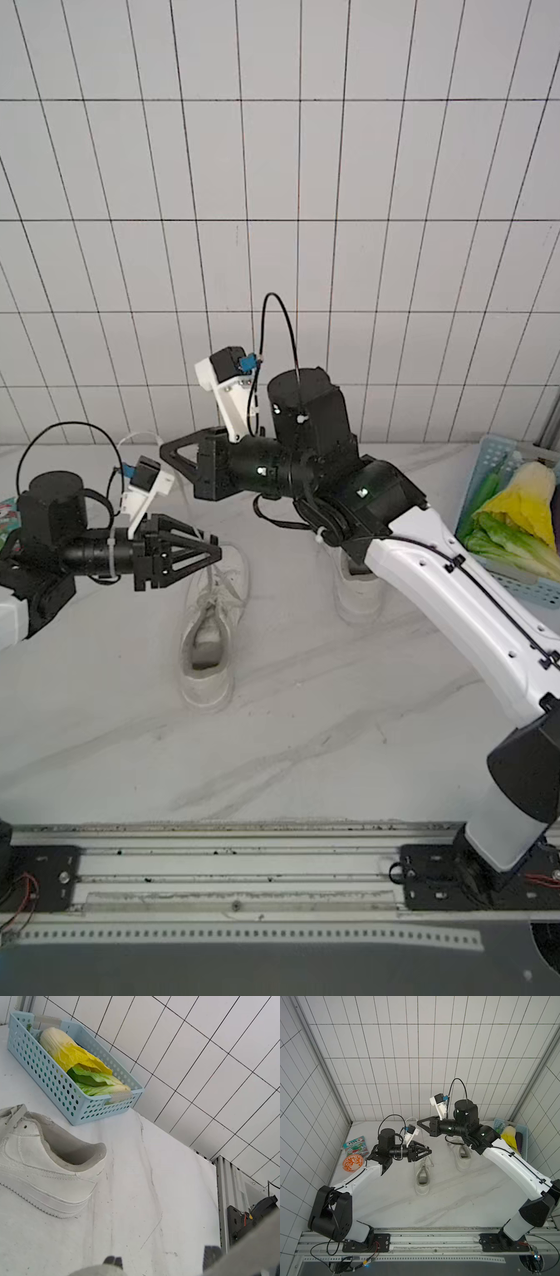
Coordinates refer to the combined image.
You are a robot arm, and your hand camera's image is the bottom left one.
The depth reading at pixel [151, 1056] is 65.8 centimeters.
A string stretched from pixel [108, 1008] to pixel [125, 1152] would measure 36.1 centimeters.
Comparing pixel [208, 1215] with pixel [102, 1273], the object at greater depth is pixel [208, 1215].
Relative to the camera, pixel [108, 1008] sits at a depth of 62.6 centimeters.
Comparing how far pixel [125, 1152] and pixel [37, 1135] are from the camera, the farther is pixel [125, 1152].
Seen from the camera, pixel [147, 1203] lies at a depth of 48.1 centimeters.
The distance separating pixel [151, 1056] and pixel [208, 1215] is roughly 40.9 centimeters.
